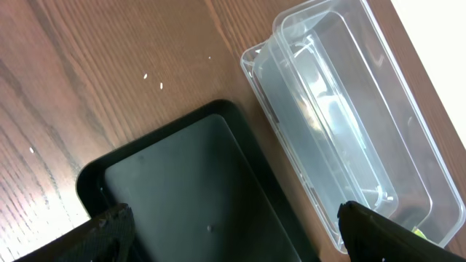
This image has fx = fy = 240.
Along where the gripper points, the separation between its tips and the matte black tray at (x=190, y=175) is 17 cm.
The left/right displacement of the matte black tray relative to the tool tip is 5 cm to the left.
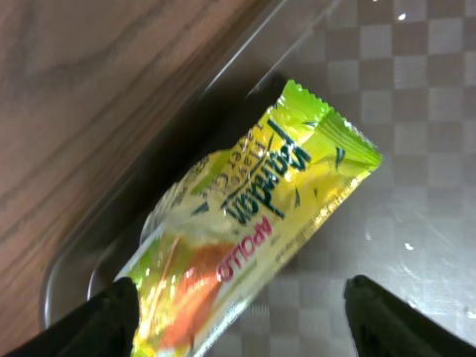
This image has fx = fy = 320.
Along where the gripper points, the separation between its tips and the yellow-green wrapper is 3 cm.
